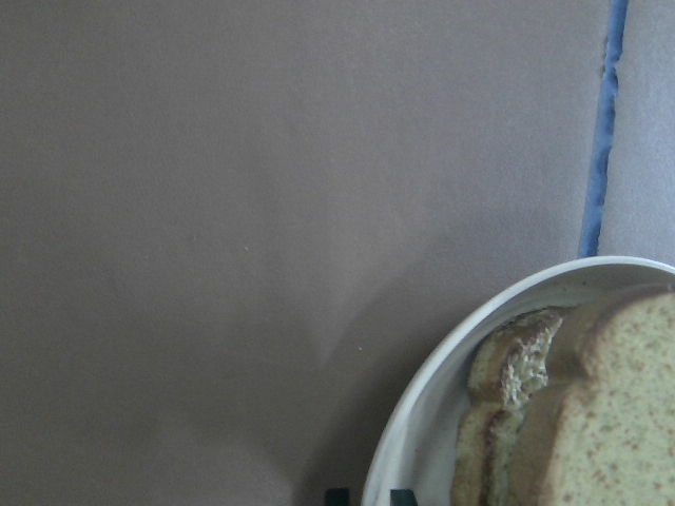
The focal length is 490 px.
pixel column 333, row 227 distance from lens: 17.2 cm
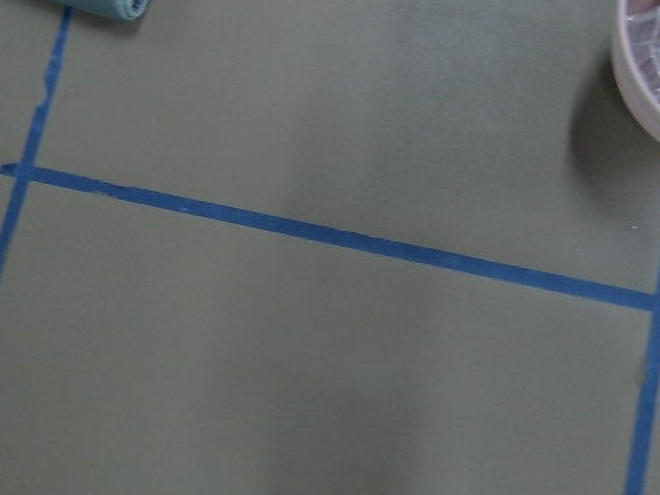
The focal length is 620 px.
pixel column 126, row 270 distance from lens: 39.4 cm
